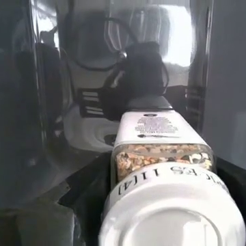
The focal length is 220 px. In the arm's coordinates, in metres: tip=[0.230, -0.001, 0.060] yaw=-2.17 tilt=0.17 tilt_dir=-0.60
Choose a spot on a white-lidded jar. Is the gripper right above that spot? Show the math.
White-lidded jar: pixel (164, 185)
Where the gripper would land: (159, 160)
Offset right in the image ≈ -0.003 m
Offset up in the image ≈ 0.010 m, after correcting for the viewing angle (in raw pixels, the point is below the landing spot)
Image right, in the arm's axes = (cos(yaw), sin(yaw)) = (cos(-2.17), sin(-2.17)) = (-0.564, -0.826)
Image up, in the arm's axes = (-sin(yaw), cos(yaw)) = (0.826, -0.564)
Move = offset right × image right + offset up × image up = -0.003 × (-0.564, -0.826) + 0.010 × (0.826, -0.564) = (0.010, -0.003) m
Target = tip + move = (0.230, -0.001) + (0.010, -0.003) = (0.240, -0.004) m
Distance to move = √(0.010² + (-0.003)²) = 0.010 m
Lined up (within 0.02 m)? 0.010 < 0.02, so yes
